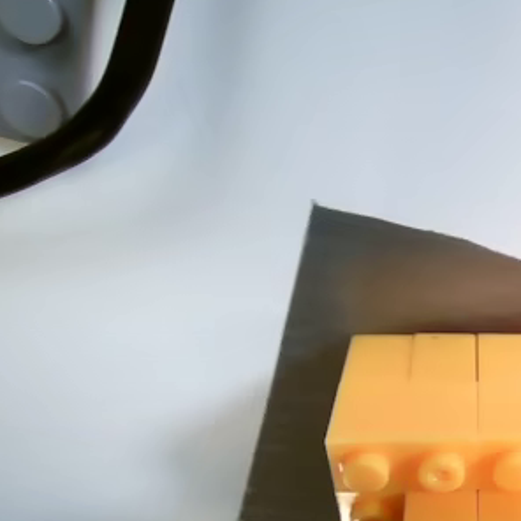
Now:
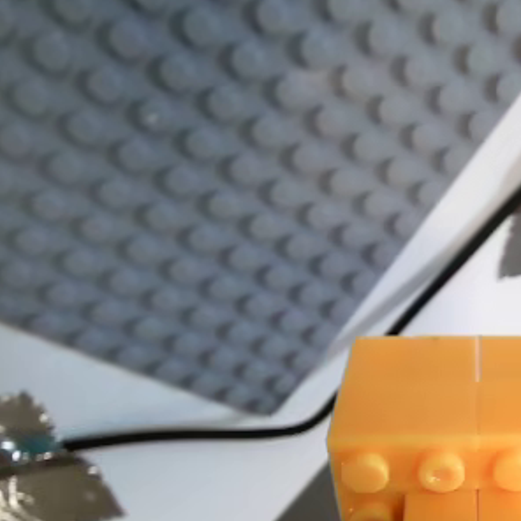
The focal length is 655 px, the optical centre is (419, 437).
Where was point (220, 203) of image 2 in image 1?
out of view
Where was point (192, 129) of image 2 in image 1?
out of view
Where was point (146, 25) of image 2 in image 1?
out of view
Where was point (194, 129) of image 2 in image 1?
out of view
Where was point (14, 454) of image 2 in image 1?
out of view
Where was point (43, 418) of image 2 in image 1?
out of view
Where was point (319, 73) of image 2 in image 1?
out of view
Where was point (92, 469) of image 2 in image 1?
out of view
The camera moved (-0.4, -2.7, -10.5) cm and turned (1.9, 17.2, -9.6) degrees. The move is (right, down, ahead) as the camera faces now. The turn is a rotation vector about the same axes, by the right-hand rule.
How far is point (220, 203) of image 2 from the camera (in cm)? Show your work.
In image 1: out of view, so can't triangulate
Depth by eye ≈ 12.6 cm
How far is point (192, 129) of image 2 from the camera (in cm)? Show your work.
In image 1: out of view, so can't triangulate
Depth by eye ≈ 11.7 cm
